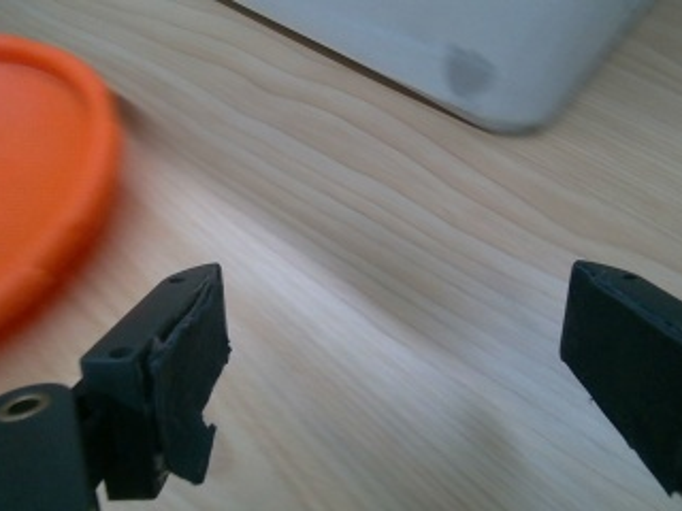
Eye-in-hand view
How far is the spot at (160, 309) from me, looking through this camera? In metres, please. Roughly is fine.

0.08 metres

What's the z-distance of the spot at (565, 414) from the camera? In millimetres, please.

123 millimetres

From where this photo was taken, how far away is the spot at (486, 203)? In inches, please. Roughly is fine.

6 inches

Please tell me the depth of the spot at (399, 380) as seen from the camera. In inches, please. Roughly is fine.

5 inches

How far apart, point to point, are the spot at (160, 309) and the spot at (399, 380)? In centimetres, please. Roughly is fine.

7 centimetres

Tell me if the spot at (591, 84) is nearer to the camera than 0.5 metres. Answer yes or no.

Yes

